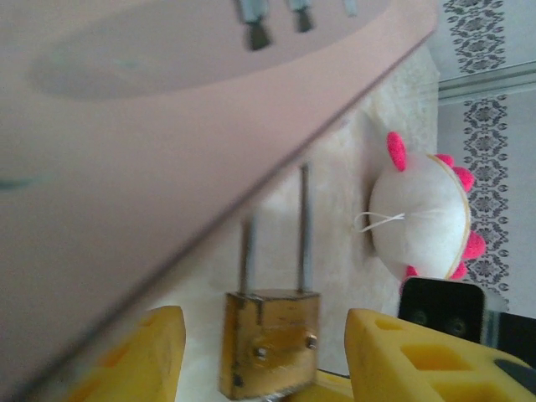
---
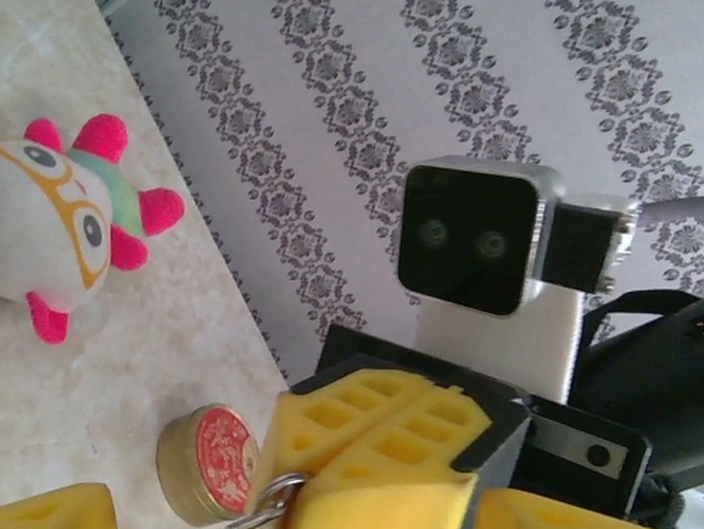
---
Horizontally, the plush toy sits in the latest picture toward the left.
